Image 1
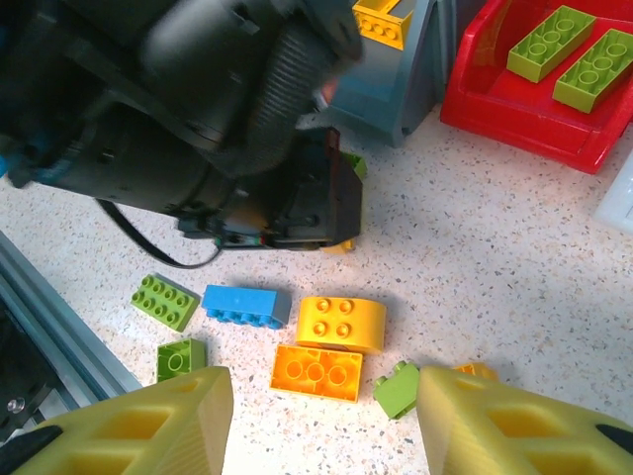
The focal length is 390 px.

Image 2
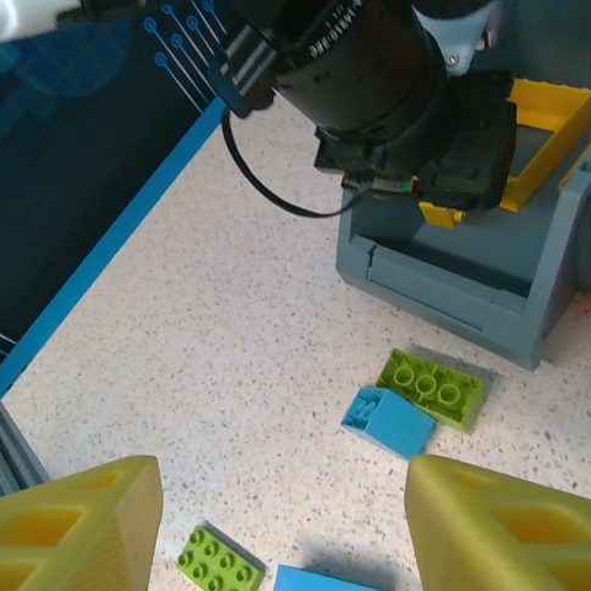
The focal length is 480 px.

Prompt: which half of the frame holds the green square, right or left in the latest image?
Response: right

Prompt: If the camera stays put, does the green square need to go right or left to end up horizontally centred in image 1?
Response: right

